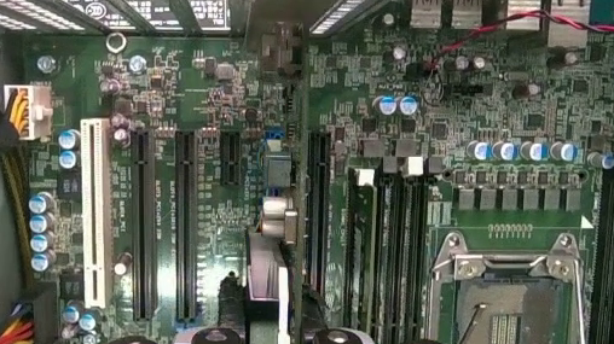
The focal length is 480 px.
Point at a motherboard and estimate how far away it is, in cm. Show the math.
Location: (422, 196)
Endpoints: (30, 164), (598, 212)
Size in pixels = √((598 − 30)² + (212 − 164)²) = 570 px
Real size ≈ 27.5 cm
Distance = focal length × real size ÷ size in pixels = 480 × 27.5 ÷ 570 = 23.2 cm
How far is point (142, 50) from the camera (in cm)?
21.8
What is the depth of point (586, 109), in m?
0.225
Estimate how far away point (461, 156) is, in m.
0.226
